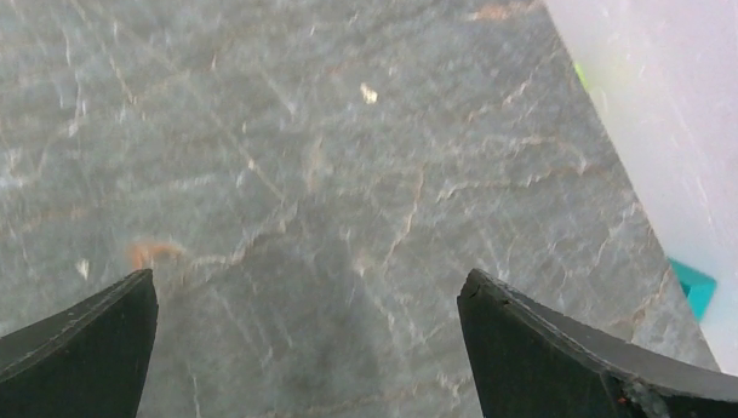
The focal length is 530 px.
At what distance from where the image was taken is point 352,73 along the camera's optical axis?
9.69 inches

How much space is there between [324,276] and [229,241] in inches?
1.51

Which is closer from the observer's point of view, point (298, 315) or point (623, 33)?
point (298, 315)

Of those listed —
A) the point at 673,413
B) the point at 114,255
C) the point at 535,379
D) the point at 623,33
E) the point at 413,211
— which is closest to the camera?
the point at 673,413

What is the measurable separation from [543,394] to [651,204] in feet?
0.909

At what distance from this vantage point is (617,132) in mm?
352

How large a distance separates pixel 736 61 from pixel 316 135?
0.755 ft

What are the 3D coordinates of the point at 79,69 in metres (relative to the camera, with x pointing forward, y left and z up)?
(0.188, 0.109, 0.053)

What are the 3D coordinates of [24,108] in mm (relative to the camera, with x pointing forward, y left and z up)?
(173, 121, 36)

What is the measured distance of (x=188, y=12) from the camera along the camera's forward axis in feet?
0.720

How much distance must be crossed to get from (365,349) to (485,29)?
0.649 ft

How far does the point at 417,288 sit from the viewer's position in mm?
216

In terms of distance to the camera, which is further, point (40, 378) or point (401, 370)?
point (401, 370)

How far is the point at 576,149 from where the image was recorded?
11.64 inches

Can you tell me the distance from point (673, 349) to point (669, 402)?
23.3cm

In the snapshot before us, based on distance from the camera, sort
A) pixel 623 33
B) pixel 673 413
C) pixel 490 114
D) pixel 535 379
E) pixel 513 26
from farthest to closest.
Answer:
pixel 623 33, pixel 513 26, pixel 490 114, pixel 535 379, pixel 673 413

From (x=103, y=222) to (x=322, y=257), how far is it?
80 mm

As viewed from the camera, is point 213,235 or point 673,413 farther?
point 213,235

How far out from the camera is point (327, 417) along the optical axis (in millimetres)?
179

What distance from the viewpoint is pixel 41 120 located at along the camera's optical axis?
0.570 ft

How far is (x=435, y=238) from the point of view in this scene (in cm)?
23.0

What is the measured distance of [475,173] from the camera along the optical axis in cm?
25.6

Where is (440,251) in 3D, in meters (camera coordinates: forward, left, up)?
(0.228, -0.030, -0.018)
